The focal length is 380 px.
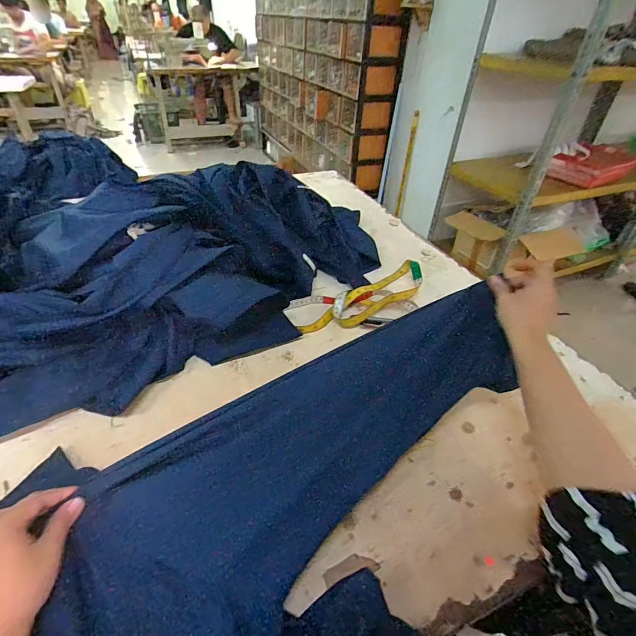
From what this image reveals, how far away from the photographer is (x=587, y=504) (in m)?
0.338

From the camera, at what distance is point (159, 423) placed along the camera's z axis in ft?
1.655

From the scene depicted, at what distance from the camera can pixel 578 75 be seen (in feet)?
4.165

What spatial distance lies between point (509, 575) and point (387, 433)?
18.0 centimetres

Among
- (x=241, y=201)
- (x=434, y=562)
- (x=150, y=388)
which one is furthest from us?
(x=241, y=201)

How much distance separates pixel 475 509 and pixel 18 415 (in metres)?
0.569

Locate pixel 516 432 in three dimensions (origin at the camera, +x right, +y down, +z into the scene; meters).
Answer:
(0.262, 0.151, 0.497)

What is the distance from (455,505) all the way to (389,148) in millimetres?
2207

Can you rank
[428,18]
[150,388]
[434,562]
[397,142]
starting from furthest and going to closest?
[397,142] → [428,18] → [150,388] → [434,562]

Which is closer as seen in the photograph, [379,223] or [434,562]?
[434,562]

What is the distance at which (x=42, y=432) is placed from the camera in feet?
1.584

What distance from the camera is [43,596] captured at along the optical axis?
0.969ft

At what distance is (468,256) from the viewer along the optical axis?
1921mm

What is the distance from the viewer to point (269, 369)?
22.80 inches

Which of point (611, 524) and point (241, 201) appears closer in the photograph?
point (611, 524)

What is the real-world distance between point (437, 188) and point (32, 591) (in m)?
2.042

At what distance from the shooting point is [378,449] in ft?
1.515

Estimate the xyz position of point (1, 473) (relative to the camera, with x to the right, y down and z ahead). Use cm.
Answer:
(-37.3, 18.3, 44.4)

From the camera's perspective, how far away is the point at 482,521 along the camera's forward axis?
1.367ft

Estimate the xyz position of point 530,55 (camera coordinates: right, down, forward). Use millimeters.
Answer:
(895, -1103, 1583)

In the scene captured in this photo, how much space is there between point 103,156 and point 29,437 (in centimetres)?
108.0

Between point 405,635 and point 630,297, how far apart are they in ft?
8.290
